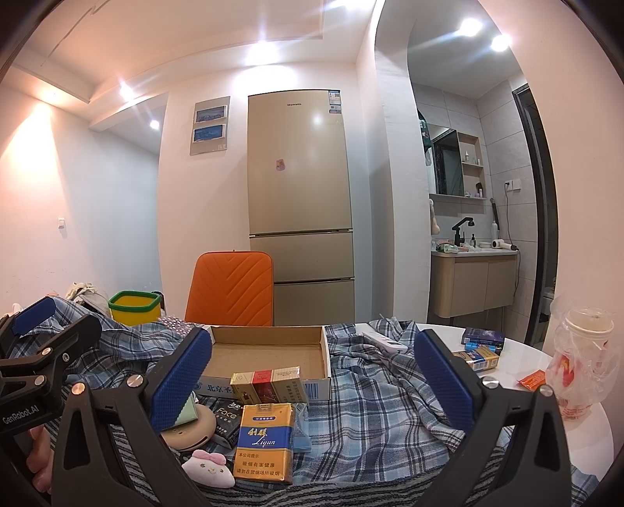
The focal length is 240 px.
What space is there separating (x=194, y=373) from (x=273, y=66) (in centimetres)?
226.3

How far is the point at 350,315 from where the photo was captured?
1.24m

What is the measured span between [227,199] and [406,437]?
69.19 inches

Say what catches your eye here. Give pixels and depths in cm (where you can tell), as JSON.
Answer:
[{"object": "small pink plush", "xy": [209, 466]}, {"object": "blue plaid shirt", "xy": [374, 394], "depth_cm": 29.5}, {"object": "plastic-bagged cup", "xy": [585, 351]}, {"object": "open cardboard box", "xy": [269, 355], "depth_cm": 42.2}]

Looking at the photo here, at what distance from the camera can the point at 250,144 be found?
1129 mm

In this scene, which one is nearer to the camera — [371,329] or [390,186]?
[371,329]

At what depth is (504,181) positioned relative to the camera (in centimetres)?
147.3

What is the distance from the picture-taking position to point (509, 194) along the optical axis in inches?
56.78

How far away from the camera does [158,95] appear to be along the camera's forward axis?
1542 mm

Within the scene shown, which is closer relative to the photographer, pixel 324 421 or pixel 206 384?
pixel 324 421

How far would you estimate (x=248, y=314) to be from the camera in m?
0.74

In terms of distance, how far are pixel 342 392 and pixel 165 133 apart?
2.23 meters

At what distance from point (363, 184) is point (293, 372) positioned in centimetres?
164.1

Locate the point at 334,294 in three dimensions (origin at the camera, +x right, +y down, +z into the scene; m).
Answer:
(0.121, 0.172, 1.222)

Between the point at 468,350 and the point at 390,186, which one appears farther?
the point at 390,186

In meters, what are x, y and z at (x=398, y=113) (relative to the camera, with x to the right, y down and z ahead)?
(0.534, -0.901, 1.193)

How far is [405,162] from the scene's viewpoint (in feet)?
4.04

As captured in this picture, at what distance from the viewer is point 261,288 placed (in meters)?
0.74
